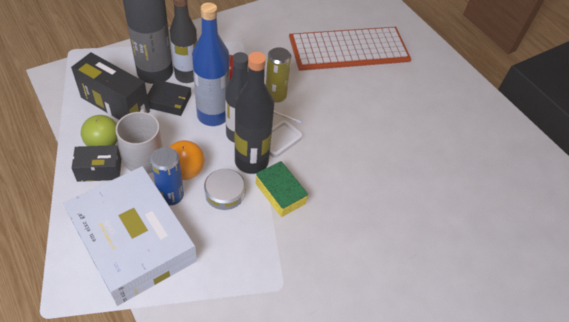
depth from camera for the mug at column 135, row 133
A: 44.4 cm
B: 115.0 cm
C: 27.6 cm
D: 71.4 cm
B
For this image, determine the depth of pixel column 181, row 191.
A: 151.4 cm
B: 108.1 cm
C: 77.2 cm
B
If you stretched a string from the can at column 225, row 189 straight to the mug at column 135, row 133, how long would it be?
A: 11.1 cm
B: 50.7 cm
C: 23.7 cm
D: 108.3 cm
C
What's the distance to the can at column 225, row 189 from the camera position?
A: 38.5 cm
B: 64.7 cm
C: 22.9 cm
D: 108.9 cm
D
I'd like to know which is nearer the camera: pixel column 180, row 305 or pixel column 468, row 99.
A: pixel column 468, row 99
B: pixel column 180, row 305
B
Depth to the box at column 96, row 163, please.
A: 108.3 cm
B: 58.1 cm
A
What's the camera's distance to pixel column 345, row 249?
A: 107.0 cm
B: 66.5 cm
A
What's the distance from my viewpoint to pixel column 110, row 139?
A: 112.5 cm
B: 79.6 cm
C: 158.9 cm
A
